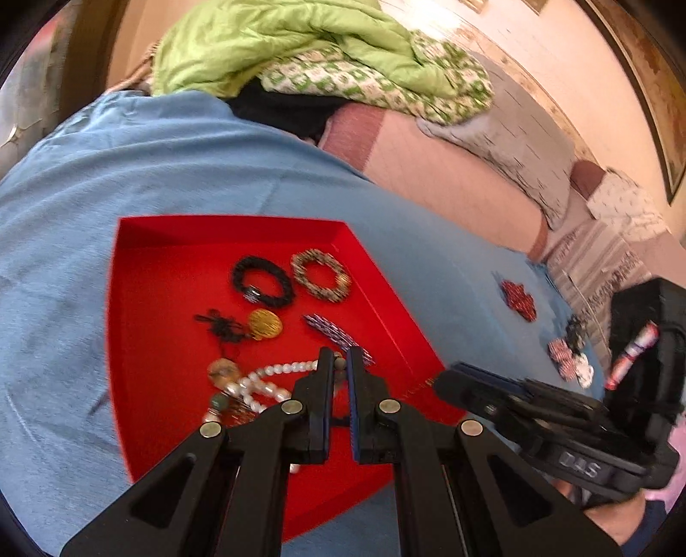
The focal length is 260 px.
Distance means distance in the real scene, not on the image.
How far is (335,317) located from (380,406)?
163mm

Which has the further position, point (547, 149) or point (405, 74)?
point (547, 149)

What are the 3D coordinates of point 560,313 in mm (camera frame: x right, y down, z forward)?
(642, 80, 573)

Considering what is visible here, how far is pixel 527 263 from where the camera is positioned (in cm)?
69.6

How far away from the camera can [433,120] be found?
0.513 m

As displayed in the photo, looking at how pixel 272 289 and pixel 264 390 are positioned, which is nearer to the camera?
pixel 264 390

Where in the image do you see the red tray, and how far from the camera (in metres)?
(180, 240), 0.201 metres

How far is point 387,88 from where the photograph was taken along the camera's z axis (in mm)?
451

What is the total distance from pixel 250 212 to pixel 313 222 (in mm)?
81

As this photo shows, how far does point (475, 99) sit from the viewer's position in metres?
0.465

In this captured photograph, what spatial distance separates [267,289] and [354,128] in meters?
0.471

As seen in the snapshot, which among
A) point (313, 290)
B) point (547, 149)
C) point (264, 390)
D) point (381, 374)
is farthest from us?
point (547, 149)

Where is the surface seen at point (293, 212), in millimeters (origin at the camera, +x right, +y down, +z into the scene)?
(-62, -96, 327)

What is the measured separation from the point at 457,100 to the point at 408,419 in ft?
2.230

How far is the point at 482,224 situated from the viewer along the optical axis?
25.72 inches

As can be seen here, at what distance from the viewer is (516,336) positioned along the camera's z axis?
1.232 feet

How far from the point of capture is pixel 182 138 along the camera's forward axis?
293 millimetres

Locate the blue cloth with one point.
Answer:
(86,193)

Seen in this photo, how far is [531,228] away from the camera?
2.241 feet
